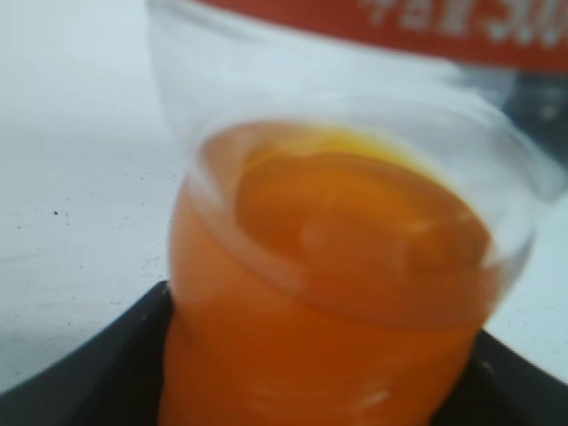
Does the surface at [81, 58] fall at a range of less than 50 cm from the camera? yes
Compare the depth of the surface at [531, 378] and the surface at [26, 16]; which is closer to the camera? The surface at [531, 378].
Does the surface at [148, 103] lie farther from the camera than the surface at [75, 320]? yes
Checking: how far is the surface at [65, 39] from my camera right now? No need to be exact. It's roughly 32 cm from the lens.
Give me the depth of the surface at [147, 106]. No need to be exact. Somewhere near 26 cm.
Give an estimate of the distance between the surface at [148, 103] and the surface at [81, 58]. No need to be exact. I'd say 8 cm.
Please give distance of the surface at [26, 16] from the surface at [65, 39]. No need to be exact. Roughly 6 cm in a straight line.
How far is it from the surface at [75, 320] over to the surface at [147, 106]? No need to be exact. Straight line: 15 cm.
